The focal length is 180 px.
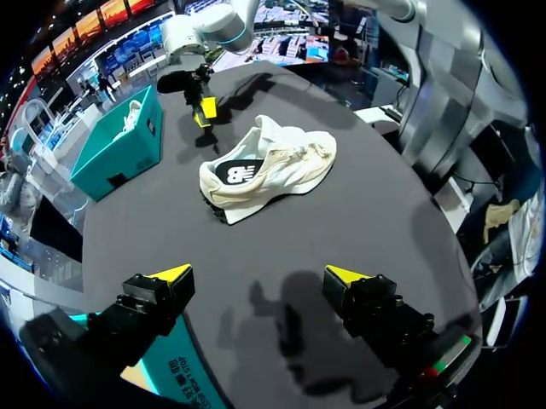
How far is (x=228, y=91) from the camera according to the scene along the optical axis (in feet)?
2.01

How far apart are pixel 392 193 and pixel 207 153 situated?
17.90 inches

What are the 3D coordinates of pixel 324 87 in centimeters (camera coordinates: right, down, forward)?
(79.4, -162.4, 203.8)

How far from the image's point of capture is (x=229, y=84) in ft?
2.13

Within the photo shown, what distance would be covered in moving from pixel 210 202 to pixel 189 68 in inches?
10.91

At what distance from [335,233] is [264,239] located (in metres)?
0.13

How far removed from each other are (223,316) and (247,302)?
50mm

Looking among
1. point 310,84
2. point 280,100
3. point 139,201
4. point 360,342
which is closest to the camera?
point 360,342

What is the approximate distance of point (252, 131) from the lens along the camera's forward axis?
0.29m

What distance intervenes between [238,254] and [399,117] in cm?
116.6

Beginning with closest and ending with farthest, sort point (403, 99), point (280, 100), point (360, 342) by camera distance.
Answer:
point (360, 342) → point (280, 100) → point (403, 99)

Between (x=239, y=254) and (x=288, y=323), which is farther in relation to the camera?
(x=239, y=254)

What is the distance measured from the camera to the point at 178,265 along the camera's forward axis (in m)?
0.30

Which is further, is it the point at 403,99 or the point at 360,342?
the point at 403,99

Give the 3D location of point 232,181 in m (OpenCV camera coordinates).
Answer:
(-0.058, -0.038, 0.294)

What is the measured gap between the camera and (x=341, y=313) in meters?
0.08

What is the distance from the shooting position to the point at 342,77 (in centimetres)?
224.1

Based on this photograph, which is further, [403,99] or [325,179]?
[403,99]

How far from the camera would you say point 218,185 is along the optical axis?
0.26 m

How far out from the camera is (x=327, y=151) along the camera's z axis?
32.9 cm

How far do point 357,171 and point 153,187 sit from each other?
19.77 inches

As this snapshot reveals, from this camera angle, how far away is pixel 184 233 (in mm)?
333

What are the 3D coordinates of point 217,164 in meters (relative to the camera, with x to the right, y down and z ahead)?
(-0.085, -0.066, 0.291)
